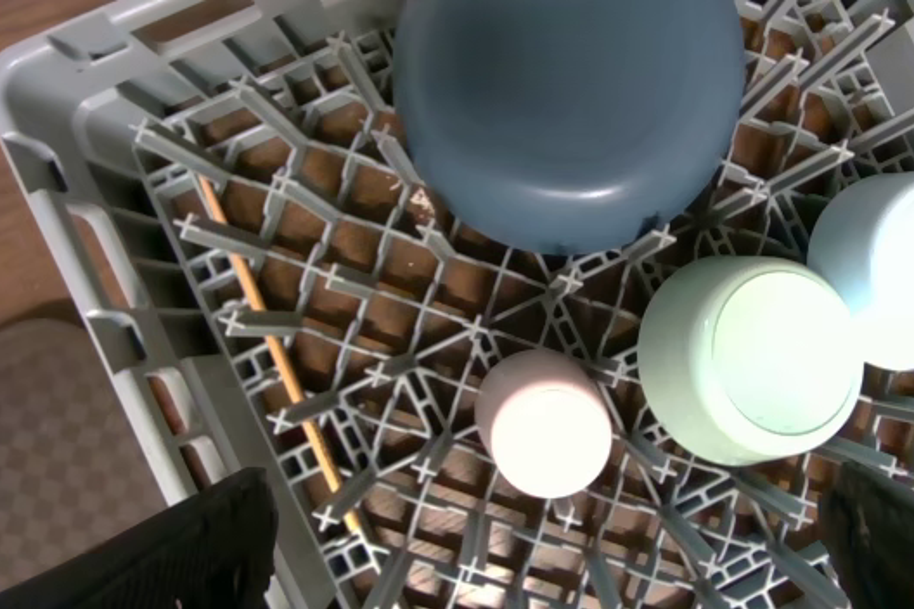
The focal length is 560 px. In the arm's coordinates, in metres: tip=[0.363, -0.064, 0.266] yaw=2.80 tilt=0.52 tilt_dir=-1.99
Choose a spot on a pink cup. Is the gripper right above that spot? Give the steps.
Pink cup: pixel (542, 421)
Going straight down, the gripper lands at: (523, 414)
Gap right in the picture ≈ 0.009 m
Gap up in the picture ≈ -0.003 m
Picture right, in the arm's axes = (cos(yaw), sin(yaw)) = (cos(2.80), sin(2.80)) = (-0.942, 0.335)
Picture up, in the arm's axes = (-sin(yaw), cos(yaw)) = (-0.335, -0.942)
Move = gap right × picture right + gap up × picture up = 0.009 × (-0.942, 0.335) + (-0.003) × (-0.335, -0.942) = (-0.007, 0.006) m
Target = tip + move = (0.363, -0.064) + (-0.007, 0.006) = (0.356, -0.058) m
Distance to move = √((-0.007)² + 0.006²) = 0.009 m
Lined up (within 0.02 m)? 0.009 < 0.02, so yes
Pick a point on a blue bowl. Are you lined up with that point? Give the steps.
Blue bowl: pixel (570, 96)
Going straight down, the gripper lands at: (523, 414)
Gap right in the picture ≈ 0.021 m
Gap up in the picture ≈ 0.156 m
Picture right, in the arm's axes = (cos(yaw), sin(yaw)) = (cos(2.80), sin(2.80)) = (-0.942, 0.335)
Picture up, in the arm's axes = (-sin(yaw), cos(yaw)) = (-0.335, -0.942)
Move = gap right × picture right + gap up × picture up = 0.021 × (-0.942, 0.335) + 0.156 × (-0.335, -0.942) = (-0.072, -0.140) m
Target = tip + move = (0.363, -0.064) + (-0.072, -0.140) = (0.291, -0.204) m
Distance to move = √((-0.072)² + (-0.140)²) = 0.157 m
Lined up (within 0.02 m)? 0.157 ≥ 0.02, so no
